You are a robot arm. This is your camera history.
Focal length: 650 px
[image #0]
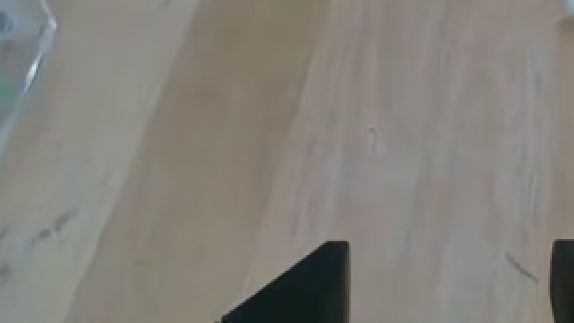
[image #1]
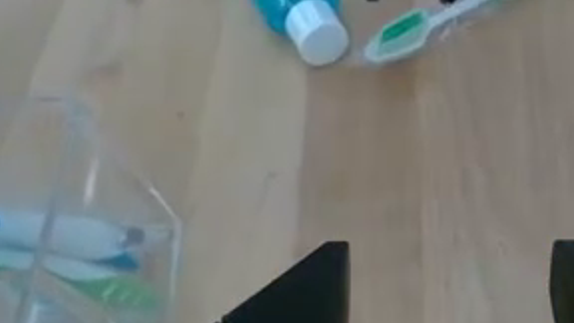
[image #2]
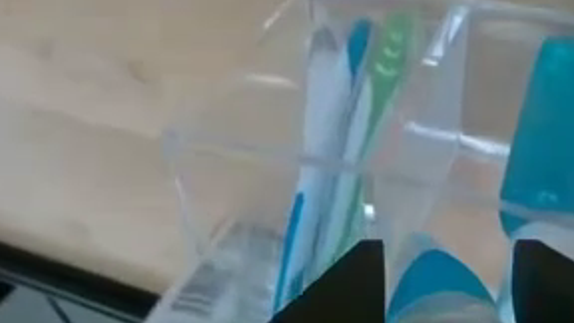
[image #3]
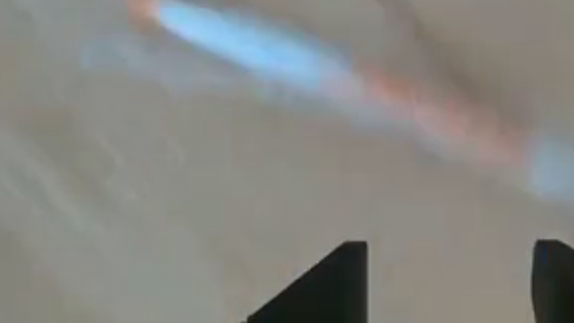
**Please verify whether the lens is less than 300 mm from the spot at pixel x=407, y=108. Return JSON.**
{"estimate": true}

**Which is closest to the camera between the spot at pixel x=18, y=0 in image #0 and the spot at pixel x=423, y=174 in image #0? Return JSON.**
{"estimate": "spot at pixel x=423, y=174 in image #0"}

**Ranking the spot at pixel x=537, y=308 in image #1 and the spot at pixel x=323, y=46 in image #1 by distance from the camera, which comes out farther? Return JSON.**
{"estimate": "spot at pixel x=323, y=46 in image #1"}

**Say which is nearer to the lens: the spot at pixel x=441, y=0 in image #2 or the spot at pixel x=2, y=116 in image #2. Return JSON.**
{"estimate": "spot at pixel x=441, y=0 in image #2"}

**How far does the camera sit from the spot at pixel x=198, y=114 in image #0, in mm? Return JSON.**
{"estimate_mm": 228}

